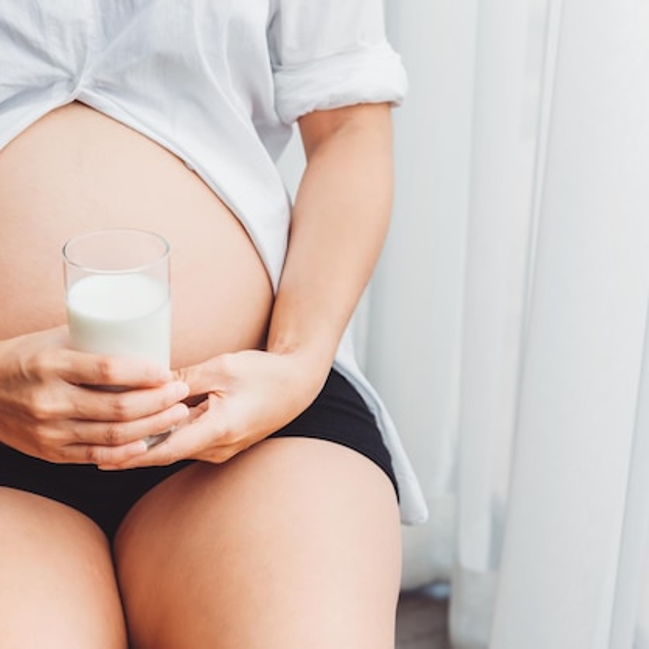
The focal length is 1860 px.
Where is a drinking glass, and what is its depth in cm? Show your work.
Location: (120, 295)
Endpoints: (103, 230), (157, 443)
Size in the image = sqrt((157 - 103)^2 + (443 - 230)^2) = 220 px
True size ≈ 14.0 cm
Distance = focal length * true size / size in the image = 1860 * 14.0 / 220 = 118.4 cm
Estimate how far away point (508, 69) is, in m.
1.618
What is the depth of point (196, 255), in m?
1.353
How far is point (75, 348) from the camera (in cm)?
120.7
